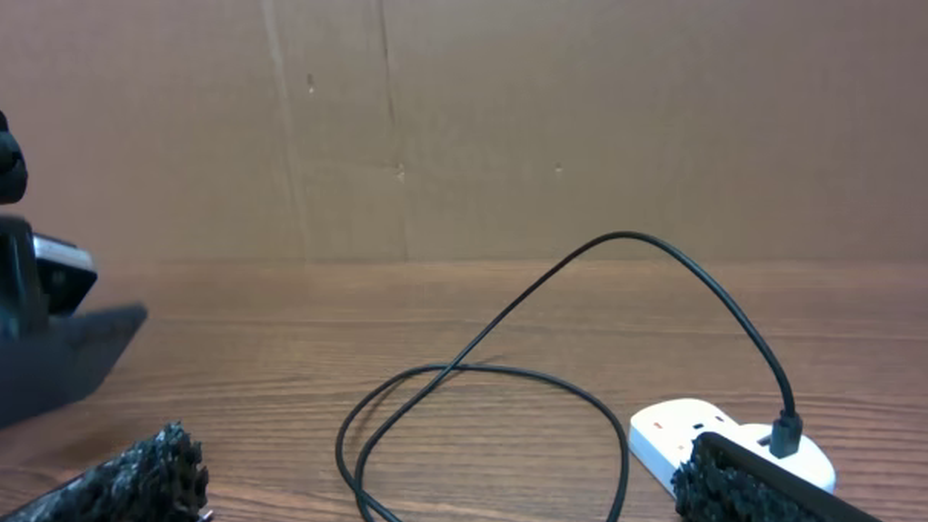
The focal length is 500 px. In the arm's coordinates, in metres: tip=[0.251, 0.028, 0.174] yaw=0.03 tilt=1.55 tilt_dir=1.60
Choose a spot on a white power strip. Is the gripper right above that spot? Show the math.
White power strip: at (669, 423)
Going straight down, the gripper lands: below the picture
Error right in the picture ≈ 0.127 m
Error up in the picture ≈ 0.171 m
Picture right, in the arm's axes = (cos(yaw), sin(yaw)) = (cos(0.03), sin(0.03)) = (1.000, 0.030)
Picture up, in the arm's axes = (-sin(yaw), cos(yaw)) = (-0.030, 1.000)
Move = error right * picture right + error up * picture up = 0.127 * (1.000, 0.030) + 0.171 * (-0.030, 1.000) = (0.122, 0.175) m
Target = tip + move = (0.251, 0.028) + (0.122, 0.175) = (0.373, 0.203) m
Distance to move = sqrt(0.122^2 + 0.175^2) = 0.213 m
Lined up (within 0.02 m)? 0.213 >= 0.02, so no
